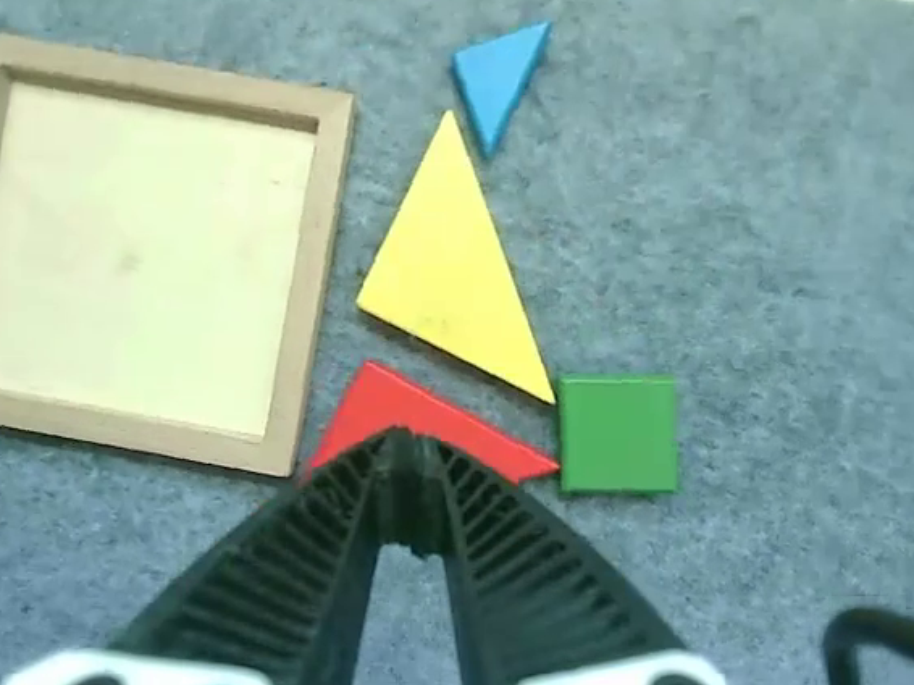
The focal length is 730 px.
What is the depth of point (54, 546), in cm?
22.8
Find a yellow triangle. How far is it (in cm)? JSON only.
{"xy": [449, 272], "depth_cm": 21.9}
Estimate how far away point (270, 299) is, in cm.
22.5
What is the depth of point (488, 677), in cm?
7.7
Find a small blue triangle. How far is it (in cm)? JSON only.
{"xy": [499, 73], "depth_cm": 22.1}
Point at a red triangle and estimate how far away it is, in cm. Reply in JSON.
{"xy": [393, 411], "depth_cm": 21.8}
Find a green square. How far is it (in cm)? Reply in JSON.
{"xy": [617, 433], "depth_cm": 21.6}
